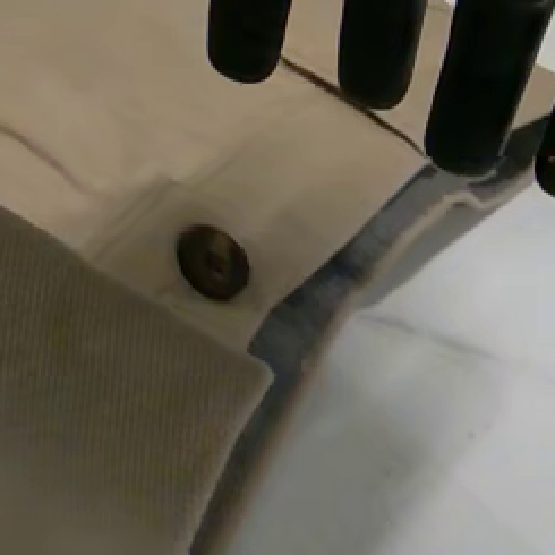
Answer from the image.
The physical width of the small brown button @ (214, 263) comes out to 21 millimetres.
